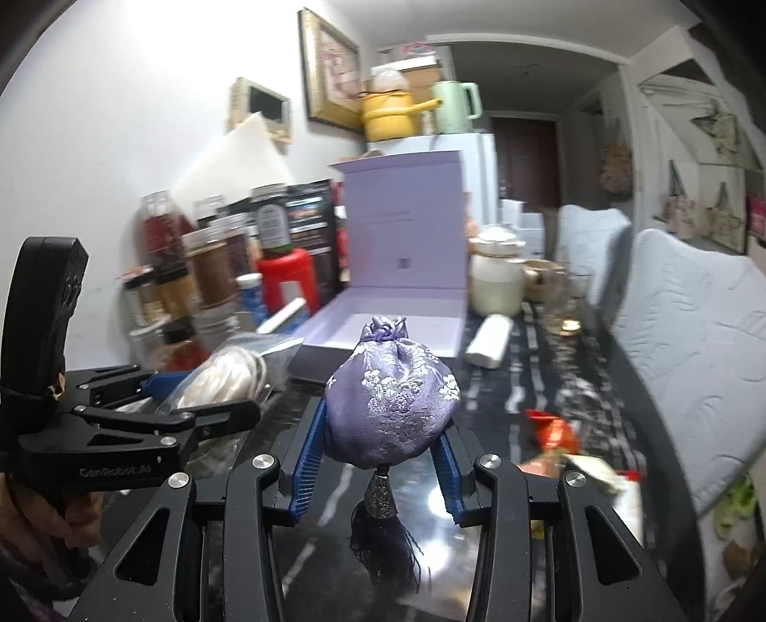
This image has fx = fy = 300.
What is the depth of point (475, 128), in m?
0.956
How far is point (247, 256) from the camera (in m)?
0.390
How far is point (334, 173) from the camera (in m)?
0.974
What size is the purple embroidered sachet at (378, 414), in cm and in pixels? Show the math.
Real size ≈ 5.6 cm
Opposite edges: (346, 462), (425, 346)
Apparent size = √((425 − 346)² + (462 − 346)²) = 140 px
